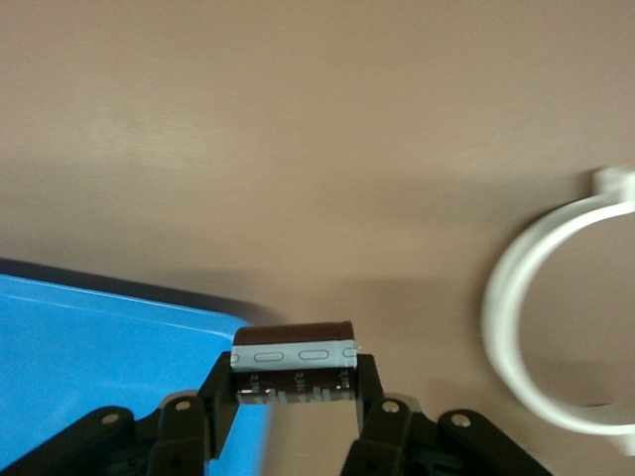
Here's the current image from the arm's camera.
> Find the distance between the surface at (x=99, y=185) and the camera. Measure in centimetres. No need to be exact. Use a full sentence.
The surface at (x=99, y=185) sits 25cm from the camera.
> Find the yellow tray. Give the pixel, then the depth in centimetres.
This image doesn't seem to have a yellow tray in it.
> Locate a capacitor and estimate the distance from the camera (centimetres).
(x=295, y=360), 14cm
